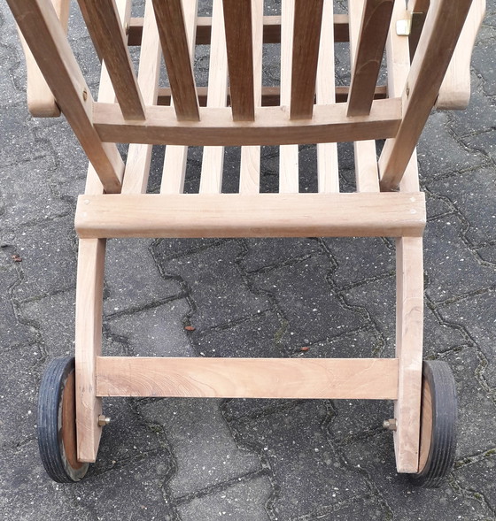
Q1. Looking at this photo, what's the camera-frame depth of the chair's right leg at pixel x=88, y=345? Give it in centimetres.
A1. 180 cm

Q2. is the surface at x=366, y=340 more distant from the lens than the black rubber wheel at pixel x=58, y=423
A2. yes

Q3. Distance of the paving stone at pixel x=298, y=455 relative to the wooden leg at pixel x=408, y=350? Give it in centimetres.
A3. 31 cm

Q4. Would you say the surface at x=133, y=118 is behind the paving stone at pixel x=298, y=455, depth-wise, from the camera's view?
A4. no

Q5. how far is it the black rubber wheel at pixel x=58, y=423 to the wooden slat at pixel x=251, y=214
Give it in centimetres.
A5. 44 cm

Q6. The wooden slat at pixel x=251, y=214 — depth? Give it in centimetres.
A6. 175 cm

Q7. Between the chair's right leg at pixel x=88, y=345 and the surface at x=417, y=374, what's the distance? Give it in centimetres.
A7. 53 cm

